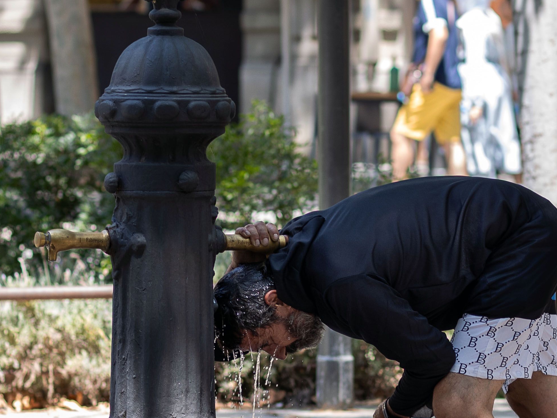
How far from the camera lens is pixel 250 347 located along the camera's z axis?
25.1 feet

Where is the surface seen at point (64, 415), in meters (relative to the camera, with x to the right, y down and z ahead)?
(-0.97, 0.93, 13.10)

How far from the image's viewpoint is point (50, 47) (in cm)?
4018

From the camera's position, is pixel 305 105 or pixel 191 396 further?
pixel 305 105

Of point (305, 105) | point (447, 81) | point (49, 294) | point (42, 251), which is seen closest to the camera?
point (49, 294)

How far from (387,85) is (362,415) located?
25.4 metres

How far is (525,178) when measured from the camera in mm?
15452

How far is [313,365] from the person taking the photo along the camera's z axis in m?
13.9

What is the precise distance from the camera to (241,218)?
50.2 feet

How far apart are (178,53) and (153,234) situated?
0.50 m

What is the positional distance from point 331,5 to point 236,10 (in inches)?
1087

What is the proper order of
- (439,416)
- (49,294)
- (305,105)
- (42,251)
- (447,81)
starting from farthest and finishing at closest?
(305,105), (447,81), (42,251), (49,294), (439,416)

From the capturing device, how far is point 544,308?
759 cm

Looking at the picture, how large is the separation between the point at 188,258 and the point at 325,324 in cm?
40

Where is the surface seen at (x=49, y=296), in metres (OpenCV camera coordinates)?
(-1.00, 0.38, 12.72)

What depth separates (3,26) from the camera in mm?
39260

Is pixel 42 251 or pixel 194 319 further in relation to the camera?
pixel 42 251

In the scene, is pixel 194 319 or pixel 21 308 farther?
pixel 21 308

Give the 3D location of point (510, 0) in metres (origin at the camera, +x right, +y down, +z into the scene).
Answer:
(1.46, -1.31, 18.15)

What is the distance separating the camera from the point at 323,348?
43.1ft

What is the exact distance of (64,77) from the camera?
21.6m

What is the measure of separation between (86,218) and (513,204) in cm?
905

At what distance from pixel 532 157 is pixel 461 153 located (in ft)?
29.3
